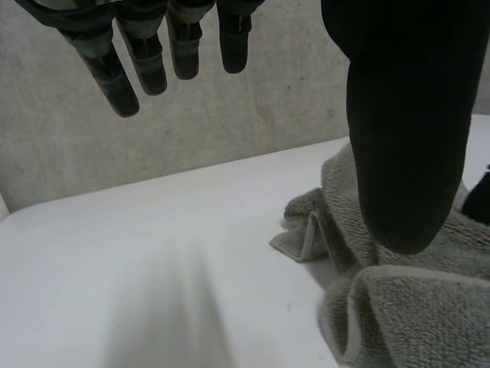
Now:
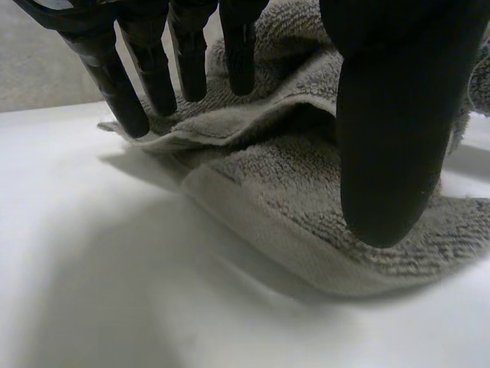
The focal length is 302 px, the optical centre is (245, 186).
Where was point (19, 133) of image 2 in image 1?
[223, 186]
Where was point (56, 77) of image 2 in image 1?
[238, 139]
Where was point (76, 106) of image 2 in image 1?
[250, 159]
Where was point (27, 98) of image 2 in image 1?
[219, 156]
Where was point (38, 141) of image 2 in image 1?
[239, 193]
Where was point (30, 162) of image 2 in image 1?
[242, 210]
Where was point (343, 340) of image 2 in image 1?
out of view
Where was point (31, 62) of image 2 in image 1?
[223, 130]
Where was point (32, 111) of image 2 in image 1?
[222, 165]
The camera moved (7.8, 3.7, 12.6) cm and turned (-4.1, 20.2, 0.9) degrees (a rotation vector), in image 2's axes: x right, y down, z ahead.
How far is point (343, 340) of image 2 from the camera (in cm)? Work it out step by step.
In image 1: out of view, so can't triangulate
Estimated depth ≈ 17.1 cm
